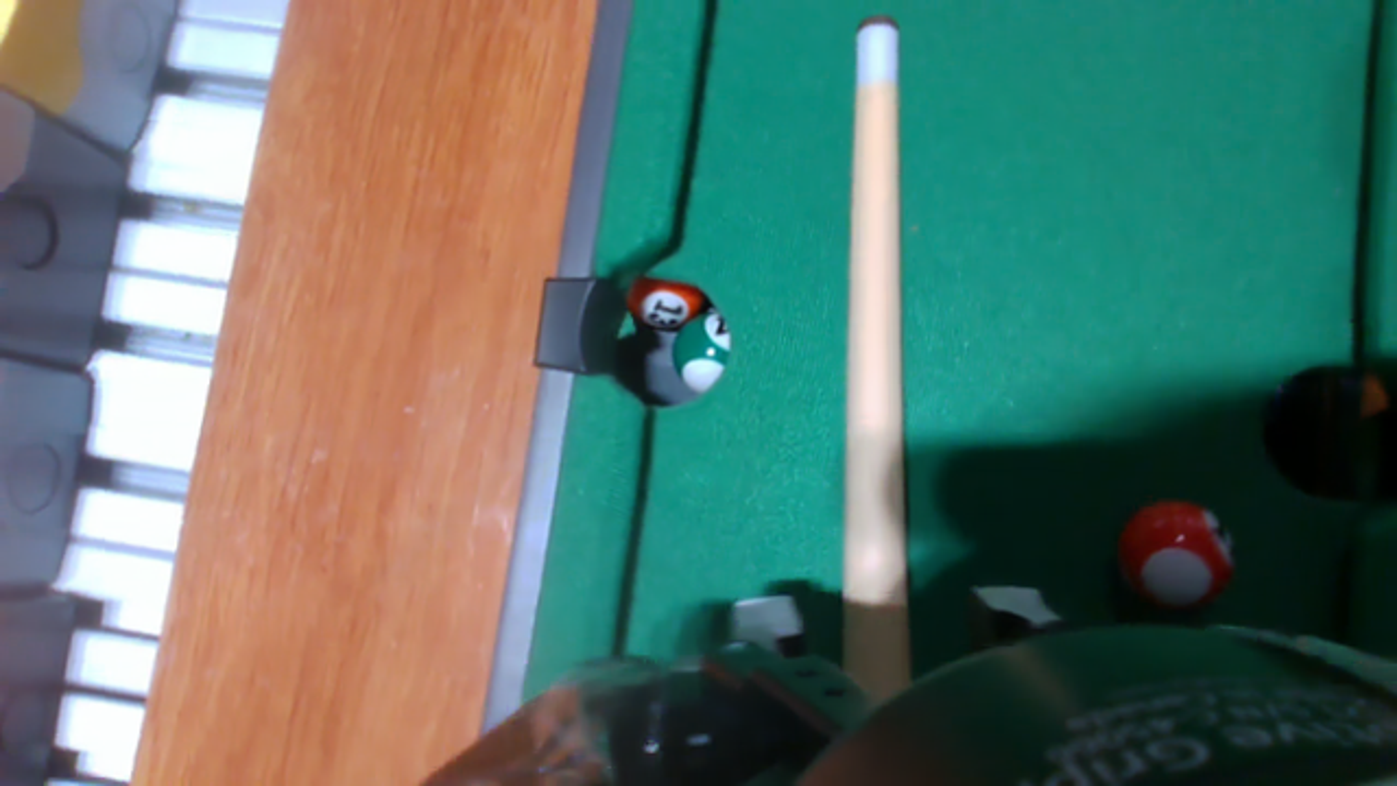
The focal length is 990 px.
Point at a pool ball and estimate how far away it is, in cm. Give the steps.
Position in the image: (1173, 553)
Opposite edges: (1175, 503), (1175, 605)
Apparent size = 605 - 503 = 102 px
Real size ≈ 2.4 cm
Depth = focal length · real size / apparent size = 990 · 2.4 / 102 = 23.3 cm
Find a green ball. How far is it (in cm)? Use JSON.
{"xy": [697, 348], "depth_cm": 28.6}
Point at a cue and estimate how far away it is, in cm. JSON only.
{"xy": [876, 328], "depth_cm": 25.6}
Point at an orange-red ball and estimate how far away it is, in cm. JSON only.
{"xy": [662, 300], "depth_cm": 28.7}
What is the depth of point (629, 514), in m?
0.246
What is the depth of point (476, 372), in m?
0.320
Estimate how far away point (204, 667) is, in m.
0.313
